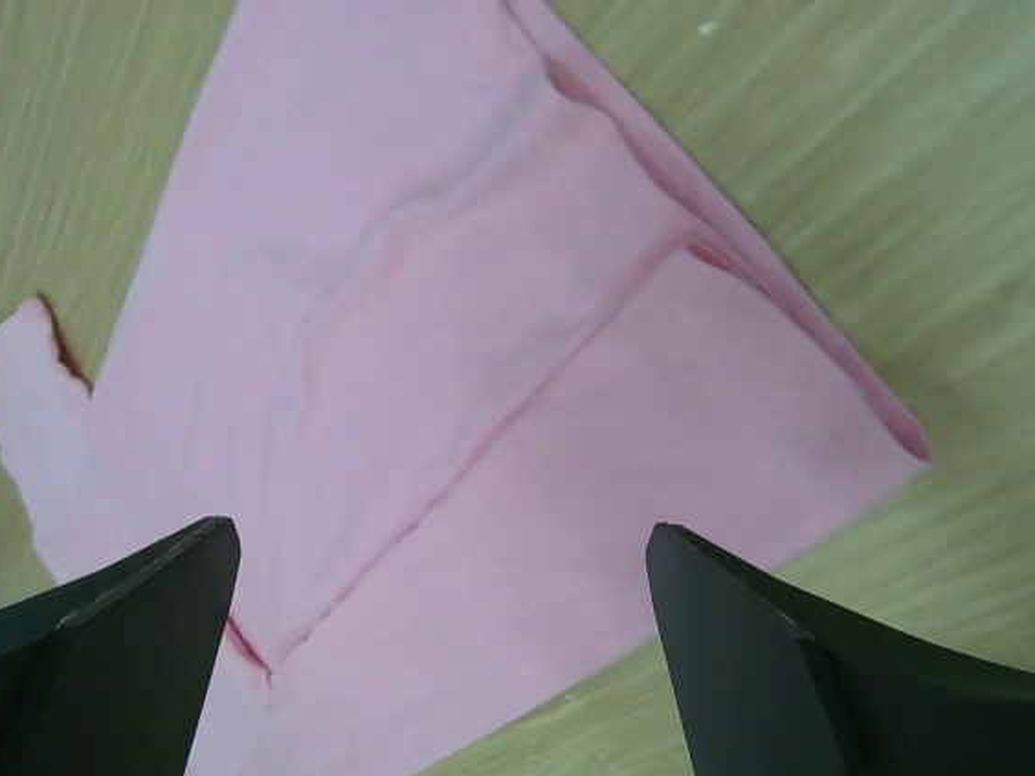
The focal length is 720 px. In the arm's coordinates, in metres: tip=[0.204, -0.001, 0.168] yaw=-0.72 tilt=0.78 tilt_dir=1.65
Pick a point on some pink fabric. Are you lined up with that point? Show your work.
Pink fabric: pixel (450, 334)
Spot straight below the gripper: (685, 366)
Offset right in the picture ≈ -0.107 m
Offset up in the picture ≈ -0.002 m
Picture right, in the arm's axes = (cos(yaw), sin(yaw)) = (cos(-0.72), sin(-0.72)) = (0.752, -0.659)
Picture up, in the arm's axes = (-sin(yaw), cos(yaw)) = (0.659, 0.752)
Move = offset right × picture right + offset up × picture up = -0.107 × (0.752, -0.659) + (-0.002) × (0.659, 0.752) = (-0.082, 0.069) m
New position = tip + move = (0.204, -0.001) + (-0.082, 0.069) = (0.122, 0.068) m
Distance to move = √((-0.082)² + 0.069²) = 0.107 m
Lined up (within 0.02 m)? 0.107 ≥ 0.02, so no
